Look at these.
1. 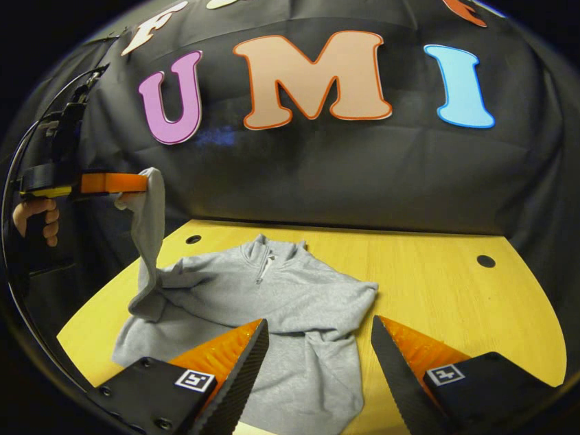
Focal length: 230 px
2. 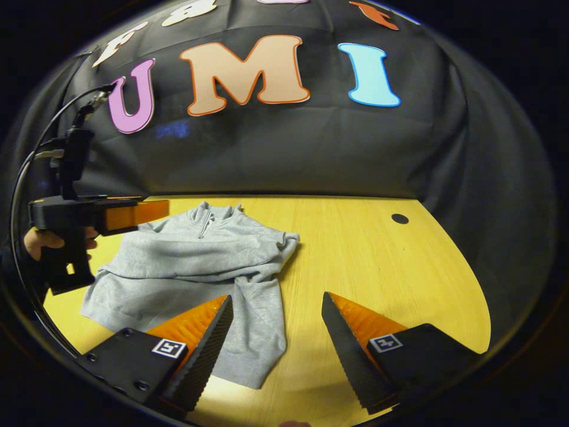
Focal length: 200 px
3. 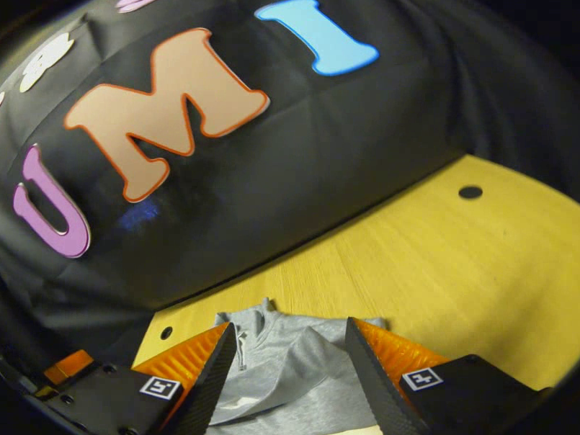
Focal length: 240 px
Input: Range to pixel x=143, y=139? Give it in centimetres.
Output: around 34.0 cm
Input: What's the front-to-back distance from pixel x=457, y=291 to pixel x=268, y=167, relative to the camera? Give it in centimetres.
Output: around 15.0 cm
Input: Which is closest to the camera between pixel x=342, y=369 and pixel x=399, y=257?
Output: pixel x=342, y=369
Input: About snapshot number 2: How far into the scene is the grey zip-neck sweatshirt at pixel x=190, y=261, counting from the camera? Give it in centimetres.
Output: around 31.8 cm
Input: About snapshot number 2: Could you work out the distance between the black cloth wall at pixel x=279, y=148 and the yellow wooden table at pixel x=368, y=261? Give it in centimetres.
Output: around 42.3 cm
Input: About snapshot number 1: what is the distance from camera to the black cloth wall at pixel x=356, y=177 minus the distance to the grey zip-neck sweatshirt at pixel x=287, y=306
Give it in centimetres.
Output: around 17.7 cm
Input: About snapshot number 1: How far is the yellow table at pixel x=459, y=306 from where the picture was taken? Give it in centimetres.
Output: around 28.3 cm
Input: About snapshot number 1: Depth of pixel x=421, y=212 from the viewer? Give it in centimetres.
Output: around 50.9 cm
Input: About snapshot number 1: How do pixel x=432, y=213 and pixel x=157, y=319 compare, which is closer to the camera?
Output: pixel x=157, y=319
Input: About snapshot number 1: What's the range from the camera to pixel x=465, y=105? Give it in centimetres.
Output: around 34.3 cm
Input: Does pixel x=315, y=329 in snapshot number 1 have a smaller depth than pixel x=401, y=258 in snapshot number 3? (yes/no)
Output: yes
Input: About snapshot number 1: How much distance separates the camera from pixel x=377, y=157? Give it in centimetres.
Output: around 48.3 cm
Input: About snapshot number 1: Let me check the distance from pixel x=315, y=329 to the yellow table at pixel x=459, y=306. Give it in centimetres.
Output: around 27.4 cm
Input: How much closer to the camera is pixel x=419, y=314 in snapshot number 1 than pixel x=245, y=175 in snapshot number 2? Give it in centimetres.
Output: 30.1 cm
